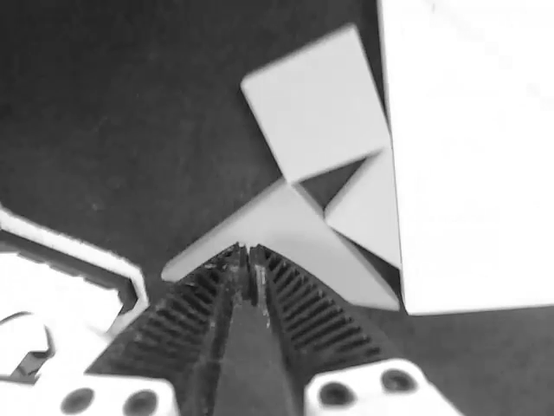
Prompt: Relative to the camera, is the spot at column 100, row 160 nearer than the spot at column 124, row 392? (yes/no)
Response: No.

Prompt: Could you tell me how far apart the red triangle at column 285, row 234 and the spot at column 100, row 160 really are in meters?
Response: 0.072 m.

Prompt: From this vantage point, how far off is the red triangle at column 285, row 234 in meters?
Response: 0.146 m.

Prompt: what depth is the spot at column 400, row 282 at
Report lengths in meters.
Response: 0.161 m.

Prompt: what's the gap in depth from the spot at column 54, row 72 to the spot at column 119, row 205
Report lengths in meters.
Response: 0.024 m.

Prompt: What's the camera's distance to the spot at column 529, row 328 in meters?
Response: 0.168 m.

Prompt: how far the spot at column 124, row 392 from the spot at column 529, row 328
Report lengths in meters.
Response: 0.168 m.

